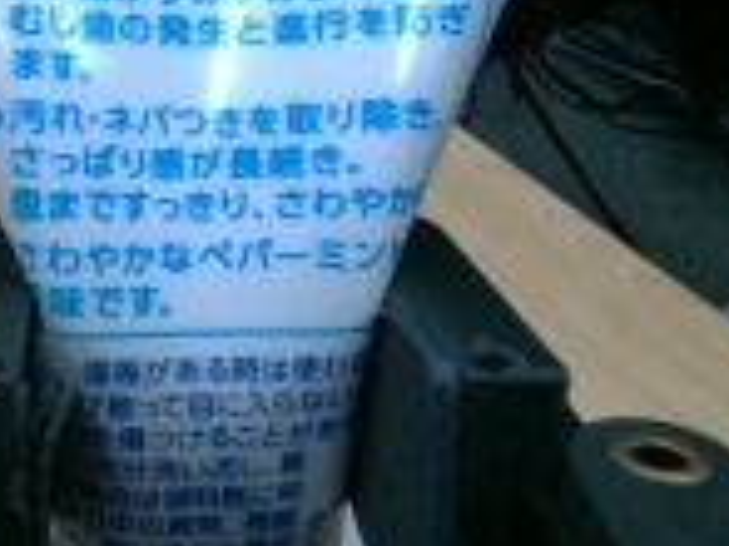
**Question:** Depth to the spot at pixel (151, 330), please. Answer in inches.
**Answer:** about 3.3 in

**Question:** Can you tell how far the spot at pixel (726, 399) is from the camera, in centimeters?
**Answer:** about 49.1 cm

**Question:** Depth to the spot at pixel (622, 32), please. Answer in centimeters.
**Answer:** about 222.0 cm

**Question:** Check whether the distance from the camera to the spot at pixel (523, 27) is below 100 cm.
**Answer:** no

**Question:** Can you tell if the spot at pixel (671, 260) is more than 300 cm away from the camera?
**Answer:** no

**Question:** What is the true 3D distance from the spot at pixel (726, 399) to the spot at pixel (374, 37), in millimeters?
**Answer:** about 438 mm

